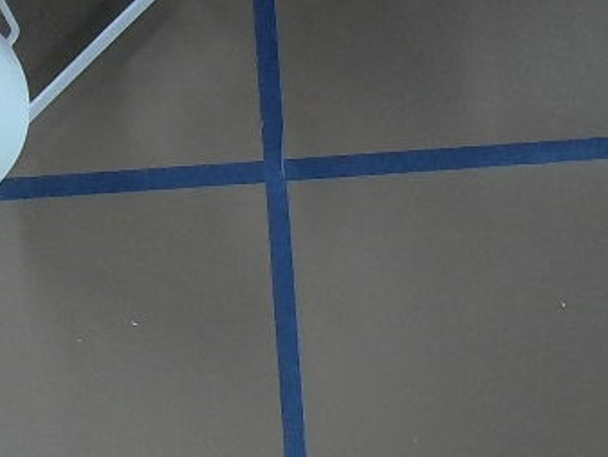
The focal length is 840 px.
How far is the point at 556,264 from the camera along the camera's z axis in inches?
15.08

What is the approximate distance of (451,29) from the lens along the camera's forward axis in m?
0.385

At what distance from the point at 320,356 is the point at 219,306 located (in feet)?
0.164

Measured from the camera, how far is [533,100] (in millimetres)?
387

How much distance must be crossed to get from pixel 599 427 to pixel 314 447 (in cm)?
12.8

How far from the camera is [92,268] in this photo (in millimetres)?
364

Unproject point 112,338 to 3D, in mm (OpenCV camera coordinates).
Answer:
(-84, 48, 363)

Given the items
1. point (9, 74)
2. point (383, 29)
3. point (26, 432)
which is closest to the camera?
point (9, 74)

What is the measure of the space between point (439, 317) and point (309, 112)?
10.7cm

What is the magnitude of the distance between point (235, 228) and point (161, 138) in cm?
5.1

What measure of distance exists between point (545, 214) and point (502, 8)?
9.4cm

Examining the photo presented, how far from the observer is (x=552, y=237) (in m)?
0.384

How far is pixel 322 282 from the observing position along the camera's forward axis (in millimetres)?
372

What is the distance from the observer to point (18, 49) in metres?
0.366

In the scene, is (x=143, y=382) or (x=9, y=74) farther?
(x=143, y=382)

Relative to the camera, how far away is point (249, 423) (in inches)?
14.40

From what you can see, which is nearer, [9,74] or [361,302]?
[9,74]

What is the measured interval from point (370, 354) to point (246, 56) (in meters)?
0.143

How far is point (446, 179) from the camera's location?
1.249ft

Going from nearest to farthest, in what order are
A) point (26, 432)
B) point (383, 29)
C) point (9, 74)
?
point (9, 74), point (26, 432), point (383, 29)

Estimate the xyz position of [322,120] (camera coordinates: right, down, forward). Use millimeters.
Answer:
(8, -48, 377)

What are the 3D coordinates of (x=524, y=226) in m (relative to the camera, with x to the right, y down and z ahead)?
(0.098, 0.000, 0.383)

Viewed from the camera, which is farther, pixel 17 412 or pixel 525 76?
pixel 525 76
